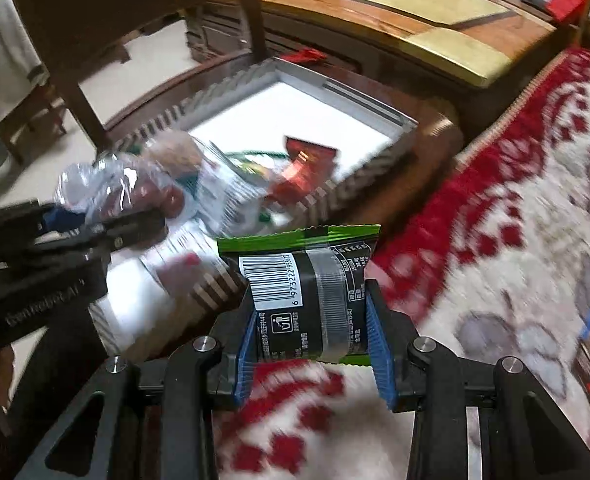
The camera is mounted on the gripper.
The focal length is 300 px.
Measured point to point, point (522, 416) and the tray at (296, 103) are 36.9 cm apart.
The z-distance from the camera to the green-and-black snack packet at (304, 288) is 9.9 cm.
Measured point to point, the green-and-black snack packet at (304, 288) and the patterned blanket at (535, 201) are 30.2 cm apart.
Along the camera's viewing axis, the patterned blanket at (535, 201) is 24.8 cm out.
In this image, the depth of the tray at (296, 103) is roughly 34.4 cm.
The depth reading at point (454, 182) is 28.8 cm.
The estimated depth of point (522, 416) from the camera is 4.5 cm.
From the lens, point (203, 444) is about 4.8 cm away.
